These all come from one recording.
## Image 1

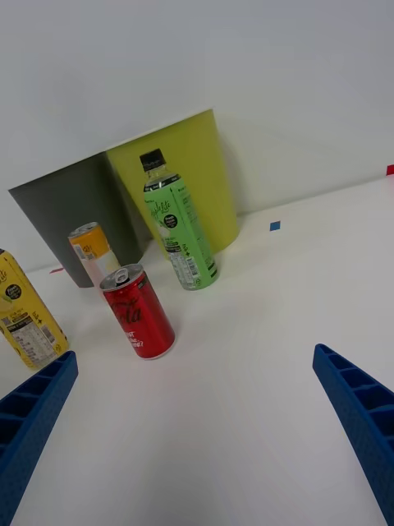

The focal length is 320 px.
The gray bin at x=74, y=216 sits 57.2 centimeters from the camera.
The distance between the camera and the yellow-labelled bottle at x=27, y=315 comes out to 42.0 centimeters.
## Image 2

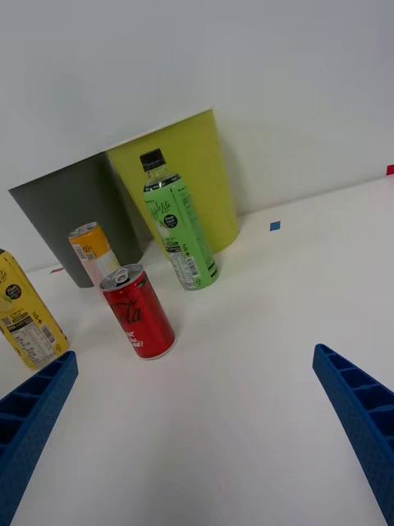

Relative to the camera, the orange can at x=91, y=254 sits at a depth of 50.0 centimeters.
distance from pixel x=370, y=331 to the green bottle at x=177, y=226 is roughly 26.4 centimeters
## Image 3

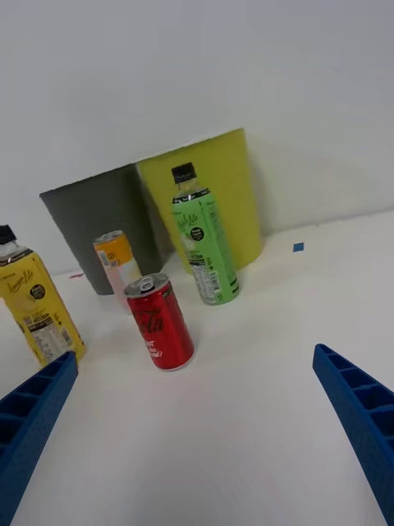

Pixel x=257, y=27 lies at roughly 54.4 centimeters from the camera.
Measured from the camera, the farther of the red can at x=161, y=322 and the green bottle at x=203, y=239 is the green bottle.
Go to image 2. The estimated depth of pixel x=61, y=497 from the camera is 26.8 centimeters.
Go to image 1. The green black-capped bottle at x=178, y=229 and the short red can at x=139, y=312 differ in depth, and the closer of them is the short red can.
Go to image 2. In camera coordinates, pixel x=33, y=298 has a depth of 42.8 centimeters.
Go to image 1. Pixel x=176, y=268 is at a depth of 48.5 centimeters.
